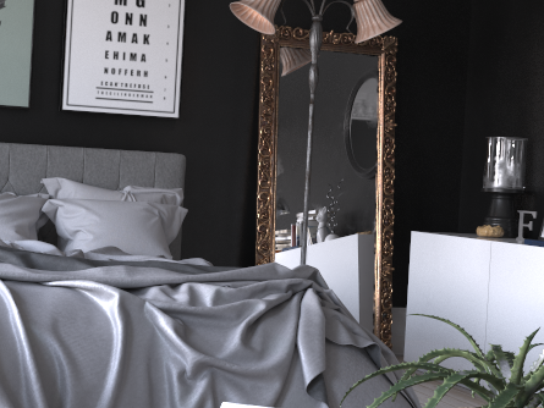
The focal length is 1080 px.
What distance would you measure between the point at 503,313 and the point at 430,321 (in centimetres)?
78

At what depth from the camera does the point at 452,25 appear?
7.72 meters

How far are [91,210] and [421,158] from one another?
8.48 feet

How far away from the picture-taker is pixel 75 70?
672 centimetres

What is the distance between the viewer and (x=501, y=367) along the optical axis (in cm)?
191

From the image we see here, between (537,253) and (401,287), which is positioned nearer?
(537,253)

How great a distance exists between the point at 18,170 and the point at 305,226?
1.77 metres

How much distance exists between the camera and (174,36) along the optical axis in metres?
6.94

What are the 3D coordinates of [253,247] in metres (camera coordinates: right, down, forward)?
(-0.13, 0.29, 7.25)

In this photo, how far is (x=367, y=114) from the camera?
7.43 m

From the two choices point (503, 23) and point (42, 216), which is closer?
point (42, 216)

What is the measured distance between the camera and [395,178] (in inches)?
299

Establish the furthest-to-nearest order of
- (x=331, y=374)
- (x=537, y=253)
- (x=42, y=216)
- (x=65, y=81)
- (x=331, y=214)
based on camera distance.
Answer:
(x=331, y=214)
(x=65, y=81)
(x=42, y=216)
(x=537, y=253)
(x=331, y=374)

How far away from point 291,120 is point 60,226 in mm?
1820

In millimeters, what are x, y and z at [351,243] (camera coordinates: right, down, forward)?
(528, 267, 7339)

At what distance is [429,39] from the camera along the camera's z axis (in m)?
7.66

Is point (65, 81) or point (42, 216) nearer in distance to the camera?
point (42, 216)

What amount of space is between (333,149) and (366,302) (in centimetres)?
105

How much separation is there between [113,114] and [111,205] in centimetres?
81

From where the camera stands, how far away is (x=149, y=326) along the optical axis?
4.22 meters

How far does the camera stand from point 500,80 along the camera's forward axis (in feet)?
24.2

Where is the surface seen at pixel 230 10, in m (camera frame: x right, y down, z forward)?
(-0.28, -1.27, 7.13)

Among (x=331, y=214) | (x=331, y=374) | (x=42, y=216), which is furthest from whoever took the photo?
(x=331, y=214)
